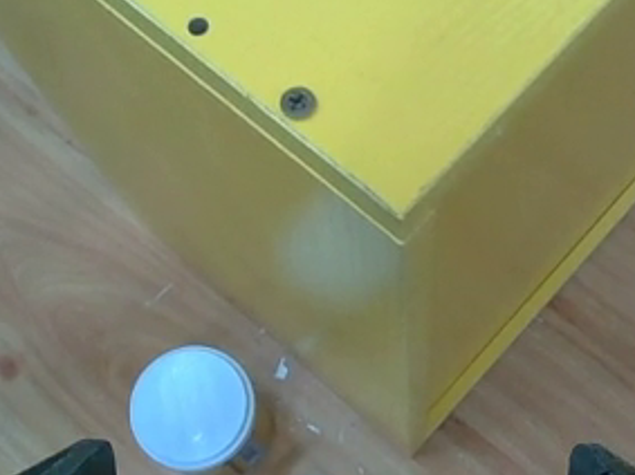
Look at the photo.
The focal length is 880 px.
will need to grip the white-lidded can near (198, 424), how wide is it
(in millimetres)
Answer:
68 millimetres
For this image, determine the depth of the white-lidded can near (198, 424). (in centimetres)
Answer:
45.7 centimetres
